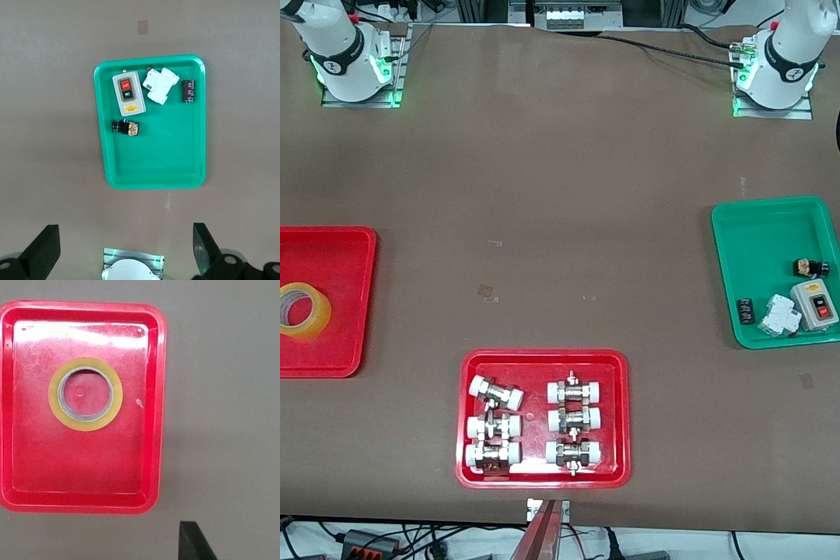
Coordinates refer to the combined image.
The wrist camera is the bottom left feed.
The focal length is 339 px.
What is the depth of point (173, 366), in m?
0.552
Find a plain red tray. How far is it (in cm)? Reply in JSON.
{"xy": [7, 413], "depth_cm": 53.9}
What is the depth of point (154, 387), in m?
0.532
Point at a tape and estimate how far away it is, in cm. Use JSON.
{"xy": [86, 393], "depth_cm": 55.3}
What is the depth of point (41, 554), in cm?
57.8
